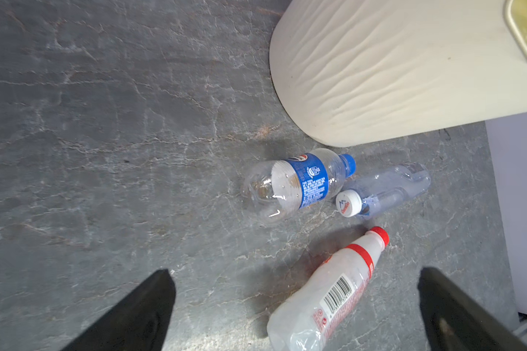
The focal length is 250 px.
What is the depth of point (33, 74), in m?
0.21
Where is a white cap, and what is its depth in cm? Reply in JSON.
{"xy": [349, 201], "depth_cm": 32.4}
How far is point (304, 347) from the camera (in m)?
0.23
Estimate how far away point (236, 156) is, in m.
0.30
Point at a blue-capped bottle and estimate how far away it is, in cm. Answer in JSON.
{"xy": [282, 186], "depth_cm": 25.0}
